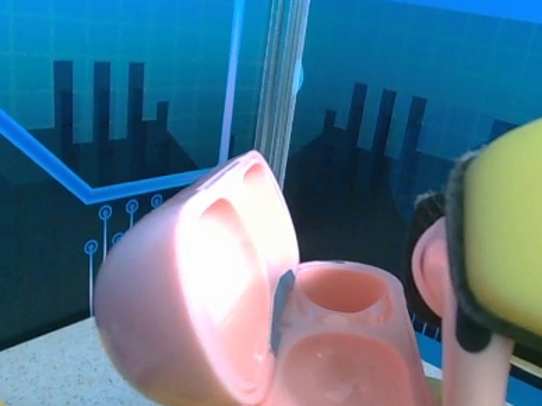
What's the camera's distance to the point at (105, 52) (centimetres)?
About 58.7 centimetres

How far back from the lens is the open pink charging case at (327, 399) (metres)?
About 0.072 metres

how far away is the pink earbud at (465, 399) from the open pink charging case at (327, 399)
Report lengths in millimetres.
About 23 millimetres

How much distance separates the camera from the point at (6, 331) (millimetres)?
About 597 millimetres

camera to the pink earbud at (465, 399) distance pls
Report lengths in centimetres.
About 5.3 centimetres

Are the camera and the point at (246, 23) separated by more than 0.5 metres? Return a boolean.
True

